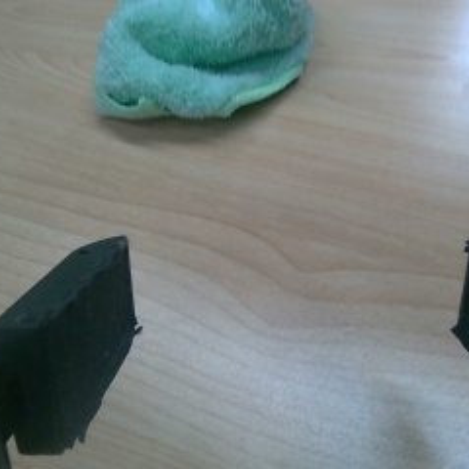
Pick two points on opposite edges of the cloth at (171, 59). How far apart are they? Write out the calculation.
Real size ≈ 11.0 cm
Edges: (96, 59), (305, 59)
Size in the image = 305 − 96 = 209 px
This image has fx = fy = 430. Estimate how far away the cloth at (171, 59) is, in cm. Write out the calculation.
Distance = focal length × real size ÷ size in the image = 430 × 11.0 ÷ 209 = 22.6 cm
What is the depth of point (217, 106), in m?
0.205
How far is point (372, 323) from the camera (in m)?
0.148
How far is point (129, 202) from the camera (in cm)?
19.5
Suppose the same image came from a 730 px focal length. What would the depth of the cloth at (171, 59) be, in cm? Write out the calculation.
Distance = focal length × real size ÷ size in the image = 730 × 11.0 ÷ 209 = 38.4 cm
